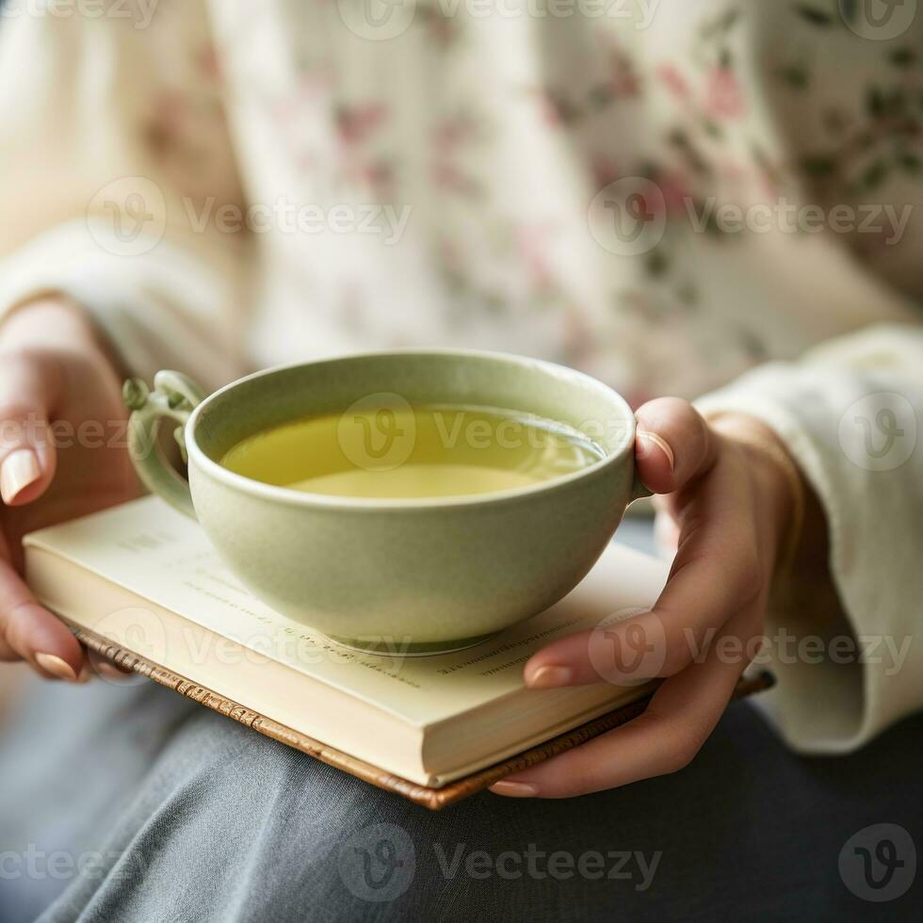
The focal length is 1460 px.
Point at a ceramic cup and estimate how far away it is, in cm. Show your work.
Pixel: (393, 540)
Endpoints: (140, 476), (619, 521)
Apparent size = √((619 - 140)² + (521 - 476)²) = 481 px
Actual size ≈ 11.4 cm
Depth = focal length × actual size / apparent size = 1460 × 11.4 / 481 = 34.6 cm
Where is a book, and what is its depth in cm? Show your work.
Pixel: (317, 678)
Endpoints: (29, 582), (764, 684)
Apparent size = √((764 - 29)² + (684 - 582)²) = 742 px
Actual size ≈ 18.9 cm
Depth = focal length × actual size / apparent size = 1460 × 18.9 / 742 = 37.2 cm
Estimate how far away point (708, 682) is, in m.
0.40
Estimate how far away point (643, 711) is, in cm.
38.9
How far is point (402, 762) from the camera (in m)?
0.34
